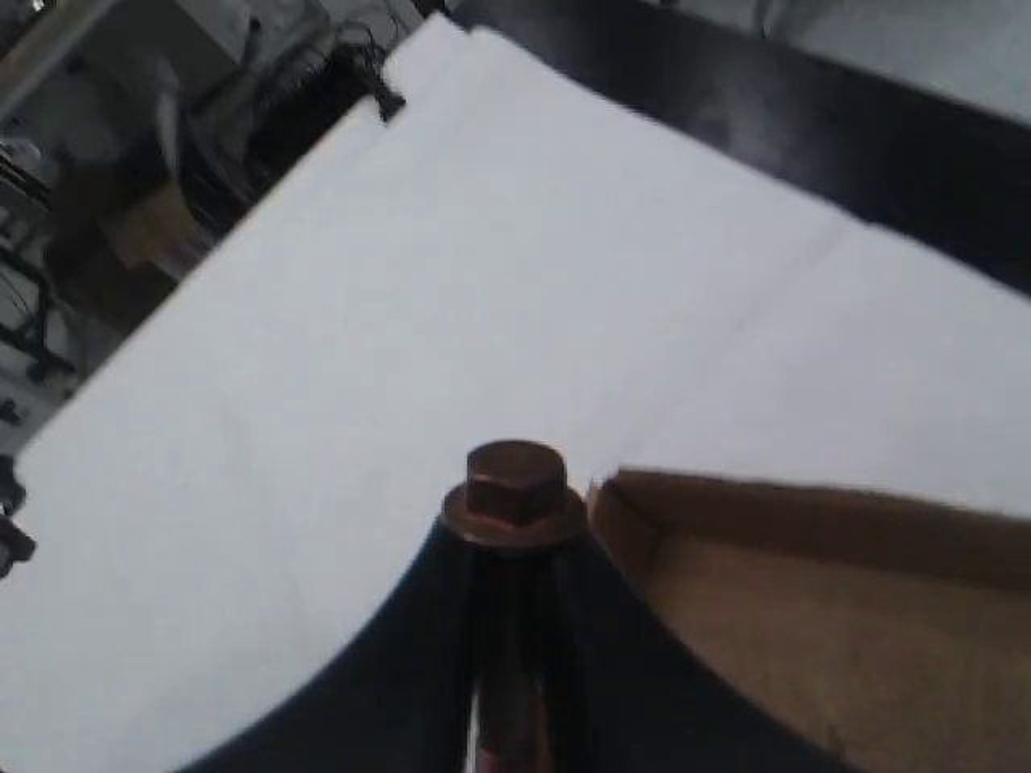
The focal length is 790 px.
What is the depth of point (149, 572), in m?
0.472
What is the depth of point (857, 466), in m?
0.284
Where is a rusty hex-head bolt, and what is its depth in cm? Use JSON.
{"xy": [513, 475], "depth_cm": 10.1}
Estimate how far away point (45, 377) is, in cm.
246.0
